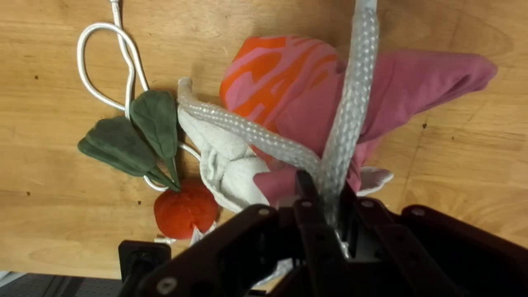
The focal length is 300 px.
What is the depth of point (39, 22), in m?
0.336
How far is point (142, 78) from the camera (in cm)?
35.4
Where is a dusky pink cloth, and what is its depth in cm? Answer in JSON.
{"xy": [422, 78], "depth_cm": 15.4}
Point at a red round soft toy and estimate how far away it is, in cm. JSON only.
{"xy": [186, 209], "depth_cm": 35.0}
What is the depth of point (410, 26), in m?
0.332
